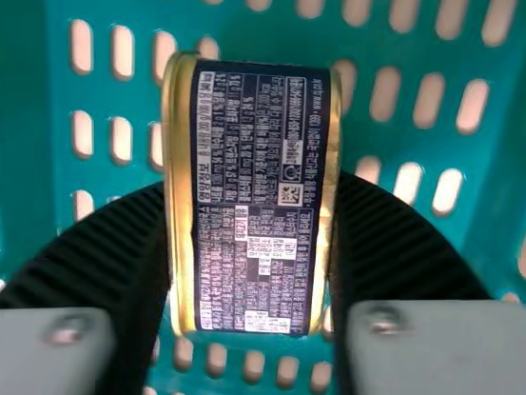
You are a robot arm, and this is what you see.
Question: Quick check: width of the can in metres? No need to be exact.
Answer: Best guess: 0.05 metres.

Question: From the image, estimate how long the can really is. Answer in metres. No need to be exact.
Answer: Estimated 0.08 metres.

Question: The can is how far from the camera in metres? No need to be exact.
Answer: It's about 0.11 metres away.

